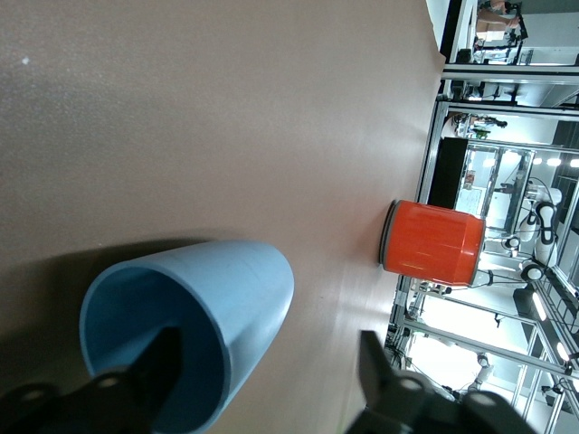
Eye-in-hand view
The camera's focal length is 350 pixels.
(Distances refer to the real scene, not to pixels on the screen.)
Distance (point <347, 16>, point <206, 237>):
283 mm
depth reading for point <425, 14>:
734 mm
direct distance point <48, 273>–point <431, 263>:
752 mm
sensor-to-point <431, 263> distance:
768 mm
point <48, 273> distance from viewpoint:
137 mm
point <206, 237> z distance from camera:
223 mm
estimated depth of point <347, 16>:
359 mm
